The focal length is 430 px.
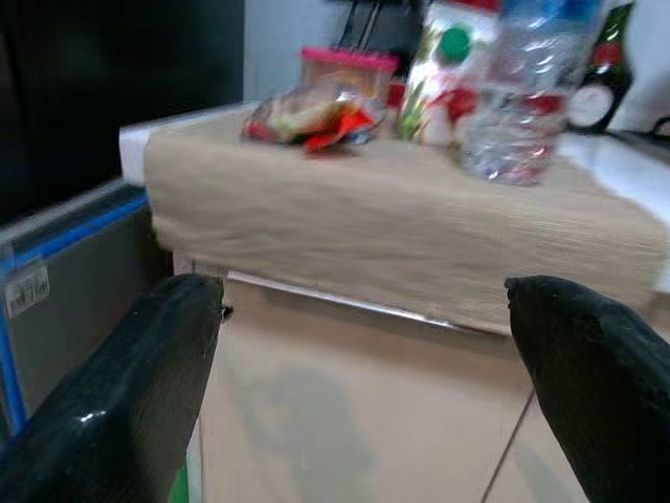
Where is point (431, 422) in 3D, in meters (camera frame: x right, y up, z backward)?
(0.083, -0.152, -0.363)

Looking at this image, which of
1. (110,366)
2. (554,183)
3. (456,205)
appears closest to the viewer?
(110,366)

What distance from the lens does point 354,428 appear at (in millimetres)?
386

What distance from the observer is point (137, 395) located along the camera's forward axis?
5.9 centimetres

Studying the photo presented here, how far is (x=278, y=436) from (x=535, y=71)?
0.377m

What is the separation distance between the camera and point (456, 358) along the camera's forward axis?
329 millimetres

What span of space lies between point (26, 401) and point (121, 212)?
0.604 feet

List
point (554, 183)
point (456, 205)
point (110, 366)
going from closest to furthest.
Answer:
point (110, 366) → point (456, 205) → point (554, 183)

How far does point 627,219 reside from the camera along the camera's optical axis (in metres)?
0.275

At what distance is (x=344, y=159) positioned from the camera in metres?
0.299

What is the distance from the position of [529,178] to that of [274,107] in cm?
19.0

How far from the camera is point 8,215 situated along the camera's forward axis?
0.373 meters

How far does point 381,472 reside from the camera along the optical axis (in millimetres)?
403

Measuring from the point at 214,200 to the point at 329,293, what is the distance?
10.2 cm

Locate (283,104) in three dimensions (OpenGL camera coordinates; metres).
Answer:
(-0.038, 0.103, -0.305)

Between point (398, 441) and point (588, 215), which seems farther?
point (398, 441)

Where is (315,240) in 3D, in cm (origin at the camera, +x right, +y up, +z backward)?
(-1.3, 0.4, -28.4)

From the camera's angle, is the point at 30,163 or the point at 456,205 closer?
the point at 456,205

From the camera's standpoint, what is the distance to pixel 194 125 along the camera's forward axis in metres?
0.322

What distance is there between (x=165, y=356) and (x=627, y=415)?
7.1cm

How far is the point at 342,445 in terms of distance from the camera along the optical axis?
39.9 centimetres

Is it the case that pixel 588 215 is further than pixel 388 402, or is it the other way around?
pixel 388 402

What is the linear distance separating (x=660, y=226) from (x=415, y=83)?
0.684 feet
